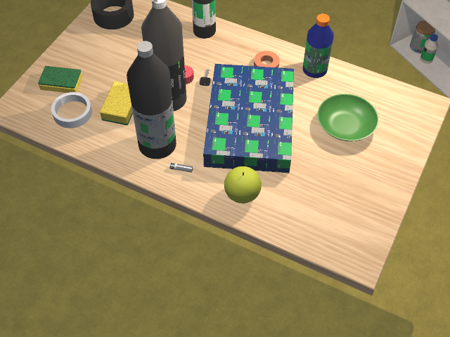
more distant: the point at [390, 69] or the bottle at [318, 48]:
The point at [390, 69]
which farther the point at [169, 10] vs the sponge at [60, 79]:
The sponge at [60, 79]
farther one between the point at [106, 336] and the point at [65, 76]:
The point at [106, 336]
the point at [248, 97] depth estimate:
1.56 m
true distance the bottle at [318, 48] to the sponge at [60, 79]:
0.63 m
